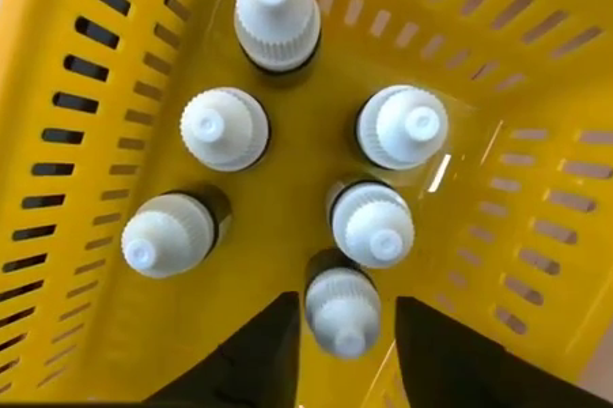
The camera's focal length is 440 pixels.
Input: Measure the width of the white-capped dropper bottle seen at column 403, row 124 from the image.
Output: 2.0 cm
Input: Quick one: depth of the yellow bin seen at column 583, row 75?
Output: 9.3 cm
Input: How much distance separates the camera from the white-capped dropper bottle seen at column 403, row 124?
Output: 8.5 cm
